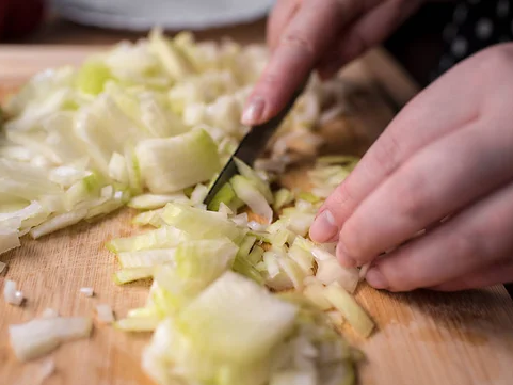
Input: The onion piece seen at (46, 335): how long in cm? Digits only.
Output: 2.9
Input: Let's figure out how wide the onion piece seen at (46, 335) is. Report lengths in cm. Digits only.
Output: 1.2
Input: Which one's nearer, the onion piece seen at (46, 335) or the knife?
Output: onion piece
